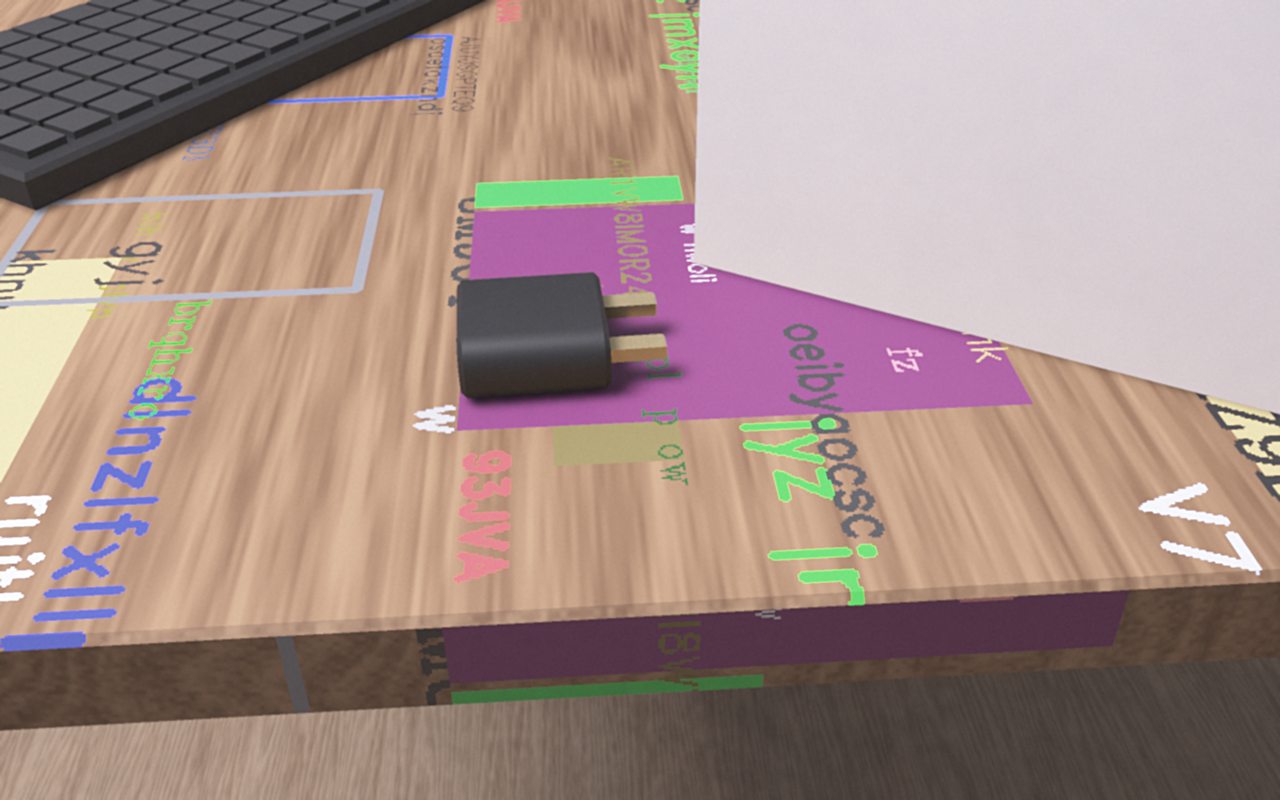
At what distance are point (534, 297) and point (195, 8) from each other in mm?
296

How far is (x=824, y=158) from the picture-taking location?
1.154ft

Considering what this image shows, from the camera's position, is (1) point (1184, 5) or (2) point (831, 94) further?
(2) point (831, 94)

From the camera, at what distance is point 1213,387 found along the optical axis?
33.2cm

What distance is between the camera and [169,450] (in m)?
0.318

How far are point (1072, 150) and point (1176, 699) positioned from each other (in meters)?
1.016

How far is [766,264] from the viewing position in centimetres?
38.0

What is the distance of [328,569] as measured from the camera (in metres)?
0.283

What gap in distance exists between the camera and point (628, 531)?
0.960 feet

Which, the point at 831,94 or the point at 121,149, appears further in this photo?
the point at 121,149

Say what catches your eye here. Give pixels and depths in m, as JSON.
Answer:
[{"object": "charger", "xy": [545, 334], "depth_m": 0.328}]

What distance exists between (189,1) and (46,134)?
0.463 ft

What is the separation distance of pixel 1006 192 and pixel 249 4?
0.363 metres

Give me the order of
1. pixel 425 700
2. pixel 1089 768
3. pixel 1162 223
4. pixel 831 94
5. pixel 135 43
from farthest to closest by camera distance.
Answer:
pixel 1089 768
pixel 135 43
pixel 831 94
pixel 1162 223
pixel 425 700

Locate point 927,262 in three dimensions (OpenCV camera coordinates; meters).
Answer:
(0.081, -0.039, 0.353)

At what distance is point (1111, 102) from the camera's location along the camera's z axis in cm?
30.6

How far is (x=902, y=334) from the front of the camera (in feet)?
1.182

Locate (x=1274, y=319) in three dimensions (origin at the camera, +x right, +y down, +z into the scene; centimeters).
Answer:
(16.0, -2.0, 31.5)
